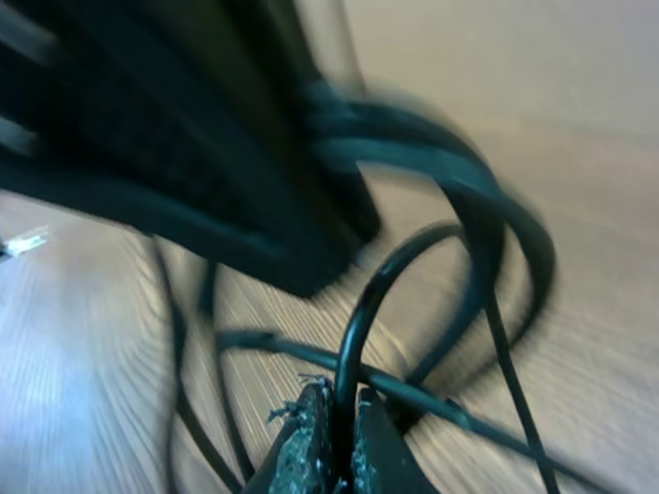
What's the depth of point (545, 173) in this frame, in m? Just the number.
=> 0.494
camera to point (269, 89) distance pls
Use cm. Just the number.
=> 7.0
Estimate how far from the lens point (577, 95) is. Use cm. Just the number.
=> 53.0
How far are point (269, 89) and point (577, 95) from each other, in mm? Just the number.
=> 580
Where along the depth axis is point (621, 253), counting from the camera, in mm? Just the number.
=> 364
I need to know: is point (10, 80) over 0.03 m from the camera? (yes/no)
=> Yes.
